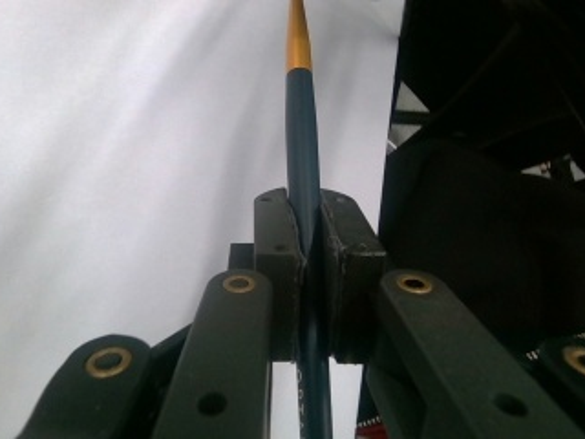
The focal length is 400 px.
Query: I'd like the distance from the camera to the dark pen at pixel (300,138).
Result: Estimated at 91 millimeters.
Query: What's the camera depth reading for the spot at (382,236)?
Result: Approximately 261 millimeters.
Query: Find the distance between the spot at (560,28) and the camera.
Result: Estimated at 357 millimeters.
